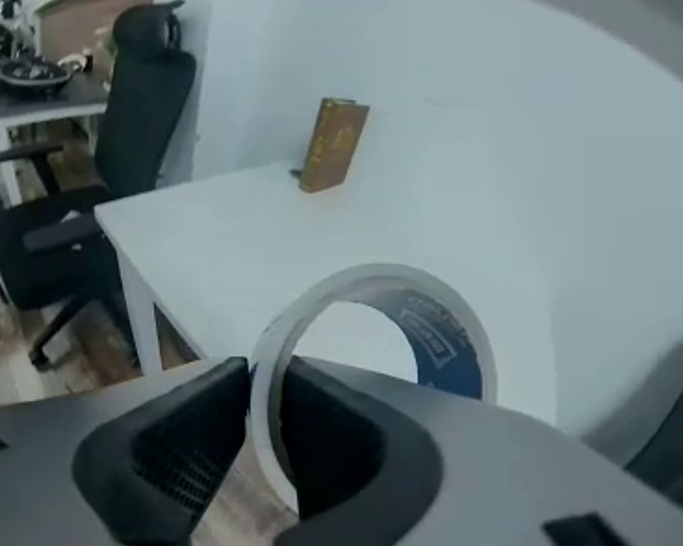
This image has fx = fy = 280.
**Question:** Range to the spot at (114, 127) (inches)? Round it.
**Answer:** About 25in from the camera.

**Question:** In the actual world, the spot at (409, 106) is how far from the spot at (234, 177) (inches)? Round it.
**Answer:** 18in

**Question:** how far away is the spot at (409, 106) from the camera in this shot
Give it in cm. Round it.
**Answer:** 59cm, roughly.

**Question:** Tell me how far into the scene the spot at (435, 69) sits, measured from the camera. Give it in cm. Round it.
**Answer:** About 52cm.

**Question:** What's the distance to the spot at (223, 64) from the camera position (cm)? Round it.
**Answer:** Depth: 59cm.

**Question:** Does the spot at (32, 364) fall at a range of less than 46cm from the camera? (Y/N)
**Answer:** N.

